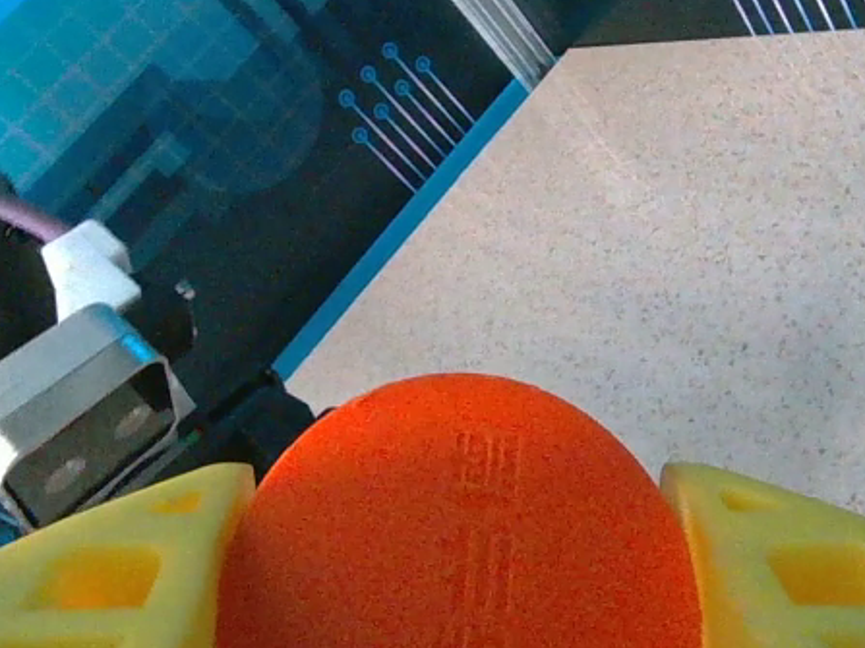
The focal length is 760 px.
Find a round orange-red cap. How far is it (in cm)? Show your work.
Location: (455, 529)
Edge pixels: (238, 528), (680, 528)
Apparent size = 680 − 238 = 442 px
Actual size ≈ 4.5 cm
Depth = focal length × actual size ÷ apparent size = 760 × 4.5 ÷ 442 = 7.7 cm
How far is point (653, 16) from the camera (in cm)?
71.1
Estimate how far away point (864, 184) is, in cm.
45.2
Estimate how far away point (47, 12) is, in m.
0.683
